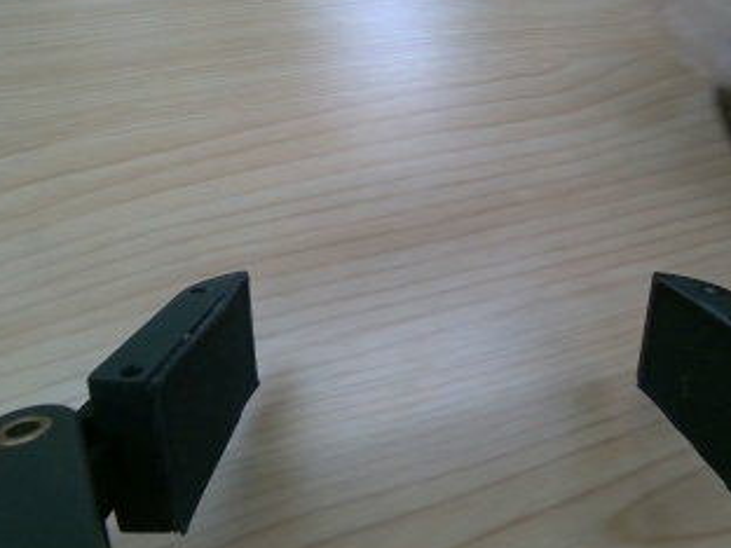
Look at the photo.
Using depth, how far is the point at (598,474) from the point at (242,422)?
Close to 7.6 cm.
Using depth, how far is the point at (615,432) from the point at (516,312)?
Close to 3.4 cm.
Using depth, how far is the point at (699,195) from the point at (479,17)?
Close to 9.9 cm.
